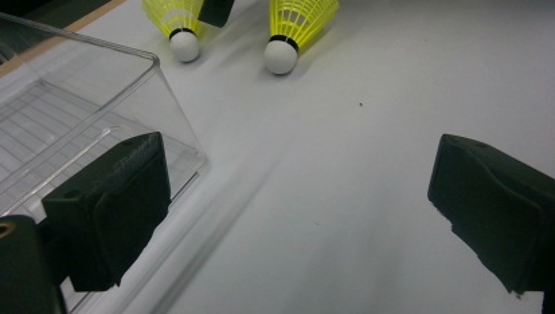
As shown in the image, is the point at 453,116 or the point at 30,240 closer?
the point at 30,240

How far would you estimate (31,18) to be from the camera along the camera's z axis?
1.342 meters

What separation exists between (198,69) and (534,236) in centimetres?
26.6

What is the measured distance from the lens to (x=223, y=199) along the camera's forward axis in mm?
175

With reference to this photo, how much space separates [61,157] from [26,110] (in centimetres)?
23.1

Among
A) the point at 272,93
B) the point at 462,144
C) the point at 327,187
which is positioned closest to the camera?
the point at 462,144

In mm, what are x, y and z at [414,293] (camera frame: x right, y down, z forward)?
(60, 60, 126)

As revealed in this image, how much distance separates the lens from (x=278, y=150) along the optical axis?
0.192 m

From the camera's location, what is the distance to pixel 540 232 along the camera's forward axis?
0.060 m

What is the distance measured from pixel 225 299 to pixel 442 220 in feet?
0.373

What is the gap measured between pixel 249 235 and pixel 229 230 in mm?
12

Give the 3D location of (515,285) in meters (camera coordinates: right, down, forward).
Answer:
(0.054, 0.029, 0.066)

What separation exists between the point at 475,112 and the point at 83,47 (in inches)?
9.67

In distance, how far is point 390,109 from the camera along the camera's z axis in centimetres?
19.8

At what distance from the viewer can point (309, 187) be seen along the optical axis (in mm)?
170

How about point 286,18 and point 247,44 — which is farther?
point 247,44

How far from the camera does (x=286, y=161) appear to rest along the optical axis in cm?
18.5

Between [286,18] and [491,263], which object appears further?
[286,18]

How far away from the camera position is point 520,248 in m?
0.064

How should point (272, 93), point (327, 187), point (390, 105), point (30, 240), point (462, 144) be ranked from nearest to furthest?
1. point (30, 240)
2. point (462, 144)
3. point (327, 187)
4. point (390, 105)
5. point (272, 93)

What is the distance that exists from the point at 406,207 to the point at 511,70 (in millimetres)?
139

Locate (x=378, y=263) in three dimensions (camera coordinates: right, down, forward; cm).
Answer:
(4.8, 5.0, 13.6)

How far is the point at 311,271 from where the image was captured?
0.139m
